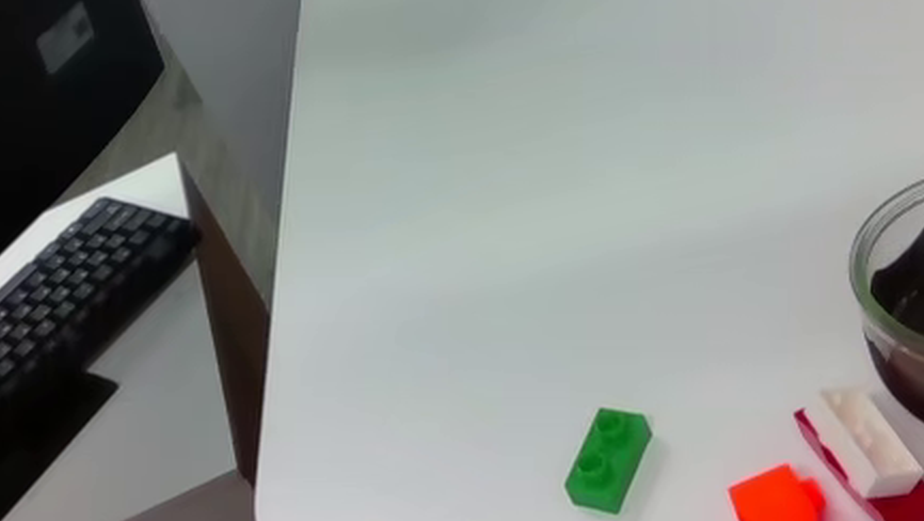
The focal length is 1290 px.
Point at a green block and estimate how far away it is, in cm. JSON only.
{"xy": [617, 438], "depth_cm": 40.1}
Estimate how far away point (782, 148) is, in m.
0.489
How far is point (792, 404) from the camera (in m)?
0.401
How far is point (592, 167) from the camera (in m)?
0.523
